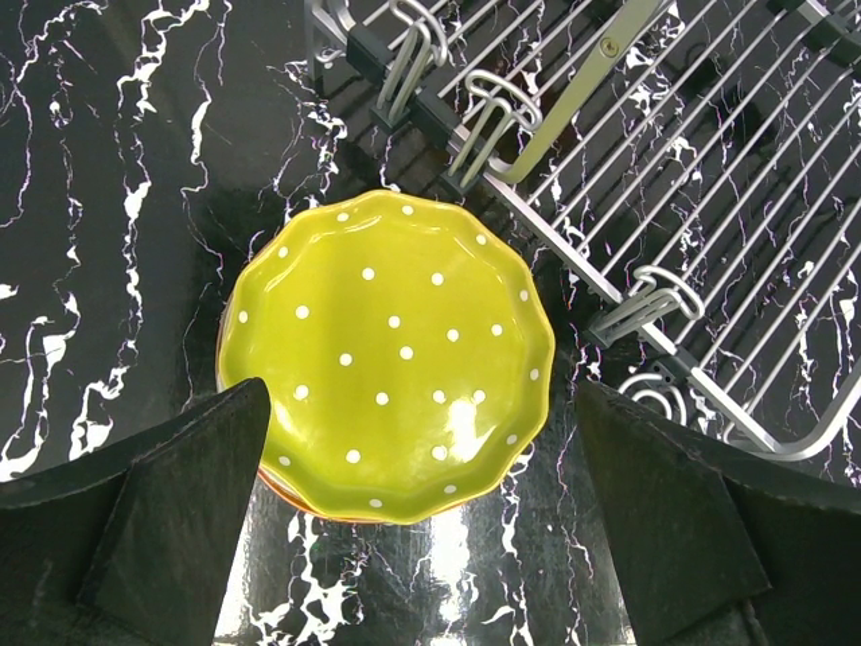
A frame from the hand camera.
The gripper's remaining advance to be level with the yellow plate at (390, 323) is 13 cm.
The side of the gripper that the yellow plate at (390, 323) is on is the left.
